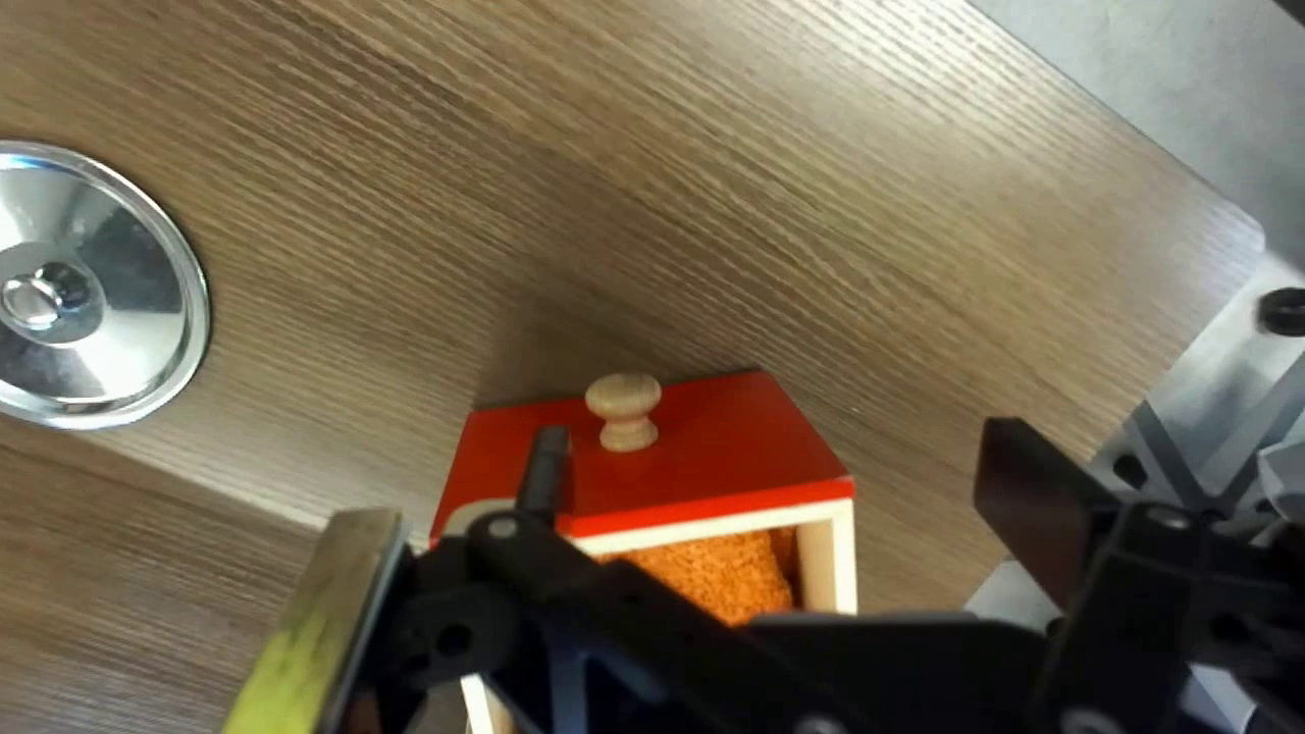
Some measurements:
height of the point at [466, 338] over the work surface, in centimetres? 0.0 centimeters
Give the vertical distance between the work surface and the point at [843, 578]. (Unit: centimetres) 10.2 centimeters
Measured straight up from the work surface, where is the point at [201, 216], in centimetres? 0.0 centimeters
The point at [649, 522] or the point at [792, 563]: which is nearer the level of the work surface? the point at [792, 563]
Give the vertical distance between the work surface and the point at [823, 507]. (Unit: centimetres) 10.7 centimeters
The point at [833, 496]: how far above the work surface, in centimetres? 10.7 centimeters
